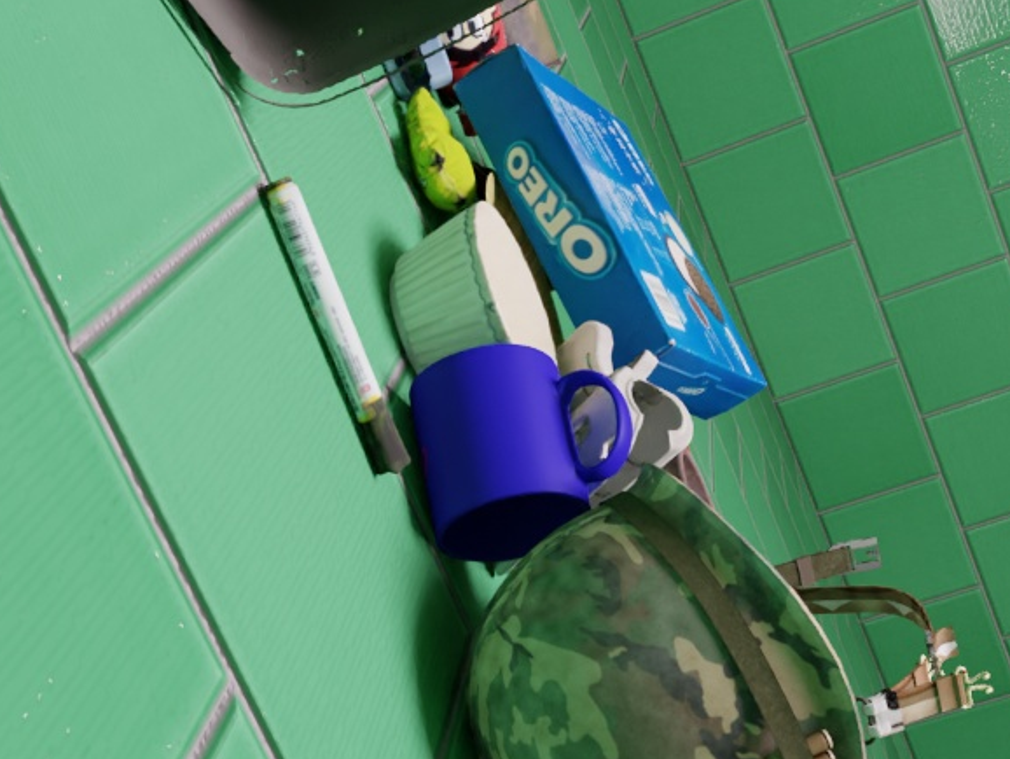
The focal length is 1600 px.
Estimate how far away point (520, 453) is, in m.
0.769
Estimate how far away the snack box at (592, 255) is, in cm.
108.5
